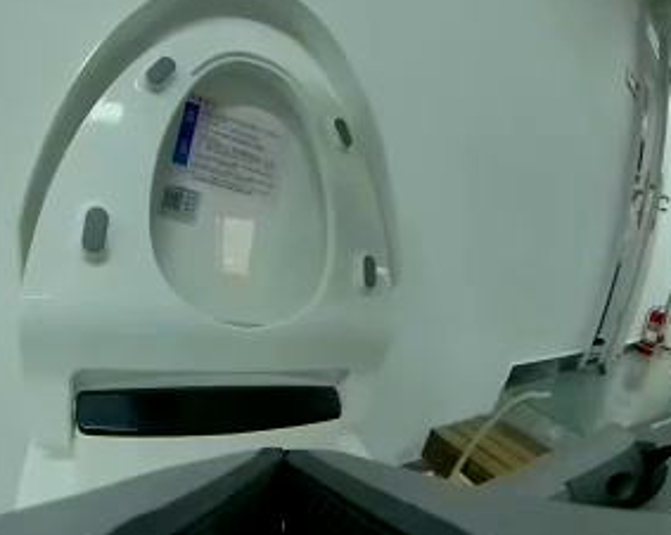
| measured depth of pixel 522,157 | 94 cm |
| pixel 171,488 depth (from camera) | 7 cm |
| pixel 3,209 to pixel 171,488 straight line | 48 cm |
| depth reading for pixel 3,209 | 33 cm |
